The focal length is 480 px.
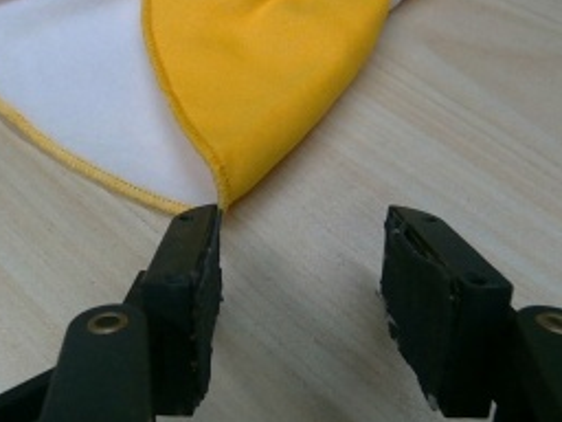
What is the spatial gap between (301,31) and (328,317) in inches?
3.32

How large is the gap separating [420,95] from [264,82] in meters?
0.048

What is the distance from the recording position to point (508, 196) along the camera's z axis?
0.131m

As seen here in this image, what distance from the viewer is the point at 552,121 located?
142 millimetres

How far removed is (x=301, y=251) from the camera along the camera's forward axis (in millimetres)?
122

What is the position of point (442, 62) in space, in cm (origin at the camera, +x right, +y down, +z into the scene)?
(5.0, -4.6, 15.2)

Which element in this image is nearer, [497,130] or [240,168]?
[240,168]

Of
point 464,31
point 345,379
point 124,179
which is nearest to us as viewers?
point 345,379

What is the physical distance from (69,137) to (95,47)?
35mm

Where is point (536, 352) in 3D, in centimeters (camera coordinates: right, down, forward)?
(3.3, 1.8, 6.2)

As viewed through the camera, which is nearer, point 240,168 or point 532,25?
point 240,168

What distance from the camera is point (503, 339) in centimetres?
7.1

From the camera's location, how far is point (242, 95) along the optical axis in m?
0.133

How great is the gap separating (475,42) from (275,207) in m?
0.088

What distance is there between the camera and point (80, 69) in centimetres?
14.8

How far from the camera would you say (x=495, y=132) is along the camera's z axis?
0.140m

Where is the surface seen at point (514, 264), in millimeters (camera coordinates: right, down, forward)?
(59, 14, 122)

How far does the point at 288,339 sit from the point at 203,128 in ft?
0.190

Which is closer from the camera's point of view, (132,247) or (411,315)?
(411,315)

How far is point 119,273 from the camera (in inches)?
4.68

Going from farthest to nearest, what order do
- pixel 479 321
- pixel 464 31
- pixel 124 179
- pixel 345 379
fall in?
1. pixel 464 31
2. pixel 124 179
3. pixel 345 379
4. pixel 479 321

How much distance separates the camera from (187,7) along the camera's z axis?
14.7cm
